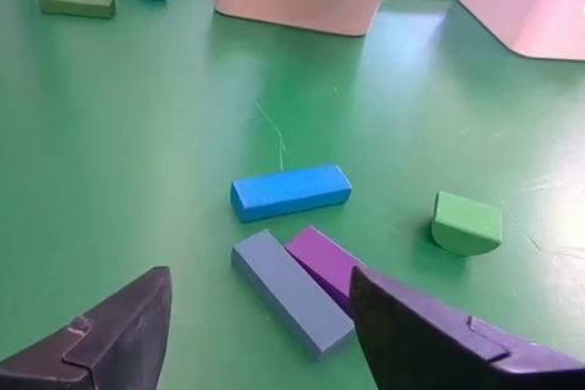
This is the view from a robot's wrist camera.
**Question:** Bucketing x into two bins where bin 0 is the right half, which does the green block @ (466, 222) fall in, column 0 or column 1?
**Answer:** Column 0.

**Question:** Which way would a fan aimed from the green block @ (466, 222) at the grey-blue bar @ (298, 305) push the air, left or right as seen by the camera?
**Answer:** Left.

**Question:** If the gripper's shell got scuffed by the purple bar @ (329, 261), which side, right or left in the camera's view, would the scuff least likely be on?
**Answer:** Left.

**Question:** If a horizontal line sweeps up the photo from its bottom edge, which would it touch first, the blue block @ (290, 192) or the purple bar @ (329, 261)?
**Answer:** The purple bar.

